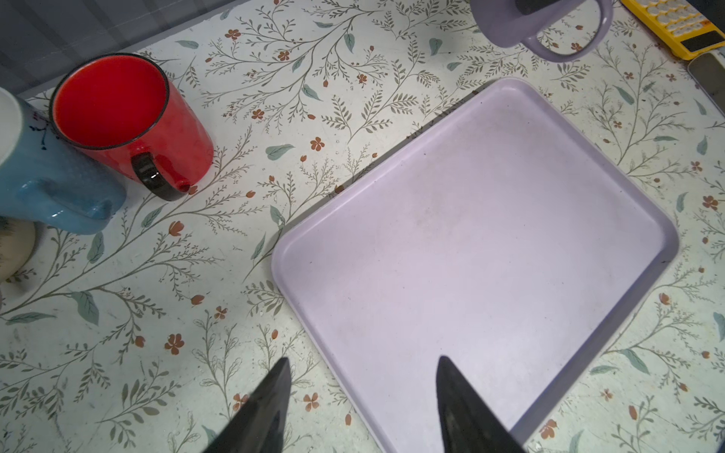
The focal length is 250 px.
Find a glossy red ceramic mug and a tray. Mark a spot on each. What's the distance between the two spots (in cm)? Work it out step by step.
Glossy red ceramic mug: pixel (122, 114), depth ≈ 24.6 cm
Tray: pixel (492, 250), depth ≈ 27.3 cm
Difference in the image plane ≈ 39.3 cm
Depth difference = 27.3 − 24.6 = 2.7 cm
Straight-line distance = √(difference in the image plane² + depth difference²) = √(39.3² + 2.7²) = 39.4 cm
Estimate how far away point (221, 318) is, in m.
0.243
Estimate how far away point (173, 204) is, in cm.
27.1
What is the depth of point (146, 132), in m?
0.199
